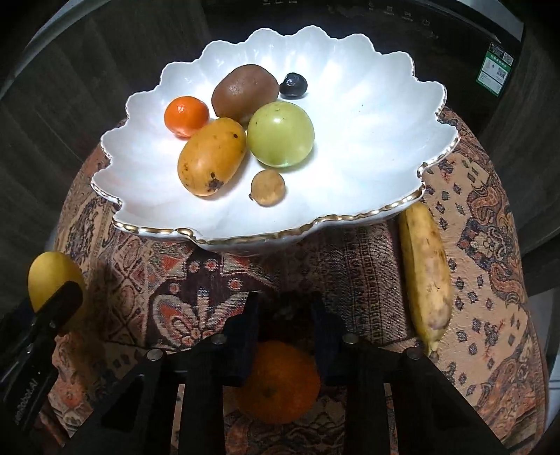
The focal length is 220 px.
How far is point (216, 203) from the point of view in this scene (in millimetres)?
150

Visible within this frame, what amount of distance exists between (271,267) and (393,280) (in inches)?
3.15

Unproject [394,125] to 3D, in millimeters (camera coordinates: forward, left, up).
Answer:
(139, -90, 93)

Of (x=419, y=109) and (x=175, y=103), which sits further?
(x=175, y=103)

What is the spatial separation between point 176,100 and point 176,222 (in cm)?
13.2

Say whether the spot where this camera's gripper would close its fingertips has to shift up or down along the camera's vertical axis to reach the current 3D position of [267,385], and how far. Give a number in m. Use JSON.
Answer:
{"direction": "down", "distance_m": 0.028}

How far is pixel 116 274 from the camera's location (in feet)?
0.489

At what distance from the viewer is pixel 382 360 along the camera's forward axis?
2.63 inches

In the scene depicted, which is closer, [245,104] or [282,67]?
[245,104]

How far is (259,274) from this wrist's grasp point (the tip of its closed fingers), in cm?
2.4

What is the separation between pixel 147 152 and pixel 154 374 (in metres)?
0.183

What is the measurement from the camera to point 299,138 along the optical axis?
130mm

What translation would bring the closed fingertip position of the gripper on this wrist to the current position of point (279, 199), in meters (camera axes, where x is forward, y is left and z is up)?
(0.011, 0.003, 0.064)

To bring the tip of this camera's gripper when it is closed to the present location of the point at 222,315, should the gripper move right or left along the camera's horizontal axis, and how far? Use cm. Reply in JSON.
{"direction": "left", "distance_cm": 4.0}

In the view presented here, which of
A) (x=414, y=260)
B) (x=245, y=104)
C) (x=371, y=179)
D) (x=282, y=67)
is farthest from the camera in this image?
(x=282, y=67)

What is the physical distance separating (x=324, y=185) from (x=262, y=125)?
0.198 ft

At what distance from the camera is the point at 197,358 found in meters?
0.066

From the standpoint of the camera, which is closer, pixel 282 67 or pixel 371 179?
pixel 371 179

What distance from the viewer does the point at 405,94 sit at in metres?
0.128

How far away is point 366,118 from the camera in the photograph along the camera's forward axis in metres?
0.162

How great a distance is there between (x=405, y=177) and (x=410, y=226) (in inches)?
1.54

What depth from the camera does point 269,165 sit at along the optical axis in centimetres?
14.9

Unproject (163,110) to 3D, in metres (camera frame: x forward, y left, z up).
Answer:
(0.175, 0.128, 0.140)

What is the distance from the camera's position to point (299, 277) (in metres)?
0.135

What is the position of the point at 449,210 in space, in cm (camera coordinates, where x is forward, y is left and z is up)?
(13.5, -13.4, 2.5)

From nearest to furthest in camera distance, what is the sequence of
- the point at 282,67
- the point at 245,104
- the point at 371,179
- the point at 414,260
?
the point at 414,260 < the point at 371,179 < the point at 245,104 < the point at 282,67

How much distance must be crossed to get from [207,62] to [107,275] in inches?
10.23
